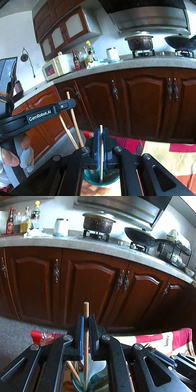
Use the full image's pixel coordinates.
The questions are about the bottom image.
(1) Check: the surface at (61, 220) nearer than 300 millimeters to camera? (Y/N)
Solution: N.
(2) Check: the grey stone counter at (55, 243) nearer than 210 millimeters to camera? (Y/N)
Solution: N.
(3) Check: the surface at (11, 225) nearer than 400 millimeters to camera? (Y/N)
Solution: N.
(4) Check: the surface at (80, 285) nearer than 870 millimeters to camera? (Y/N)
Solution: Y.
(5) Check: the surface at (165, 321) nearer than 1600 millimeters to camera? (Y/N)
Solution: Y.
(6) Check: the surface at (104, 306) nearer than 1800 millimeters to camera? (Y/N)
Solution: Y.
